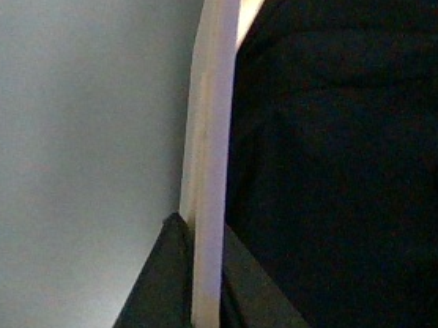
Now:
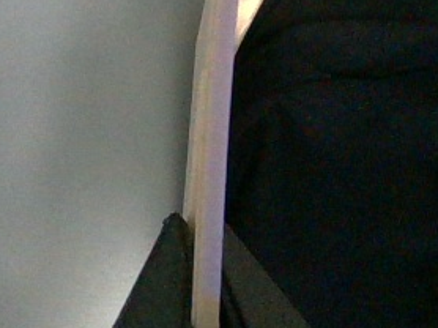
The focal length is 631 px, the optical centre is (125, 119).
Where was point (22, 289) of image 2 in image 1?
[26, 301]
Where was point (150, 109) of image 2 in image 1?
[146, 131]
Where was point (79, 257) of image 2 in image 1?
[80, 271]
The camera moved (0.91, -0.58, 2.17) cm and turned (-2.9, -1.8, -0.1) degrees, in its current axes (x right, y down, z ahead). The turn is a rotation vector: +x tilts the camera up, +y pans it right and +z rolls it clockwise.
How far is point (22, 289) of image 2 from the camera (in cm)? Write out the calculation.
In image 1: (26, 301)
Lens distortion: small
Corrected for the turn = (26, 301) rotated by (2.9, 1.8, 0.1) degrees = (47, 266)
Disparity in x = 47 - 22 = 25 px
Pixels from centre = 47 - 125 = -78 px
Depth = (focal length × move right - pixels from centre × move ahead) / disparity = (631 × 0.91 - (-78) × 2.17) / 25 = (574.21 - (-169.26)) / 25 = 743.47 / 25 = 29.7 cm
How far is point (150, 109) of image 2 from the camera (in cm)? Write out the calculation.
In image 1: (146, 131)
Lens distortion: small
Corrected for the turn = (146, 131) rotated by (2.9, 1.8, 0.1) degrees = (166, 99)
Disparity in x = 166 - 150 = 16 px
Pixels from centre = 166 - 125 = 41 px
Depth = (focal length × move right - pixels from centre × move ahead) / disparity = (631 × 0.91 - 41 × 2.17) / 16 = (574.21 - 88.97) / 16 = 485.24 / 16 = 30.3 cm
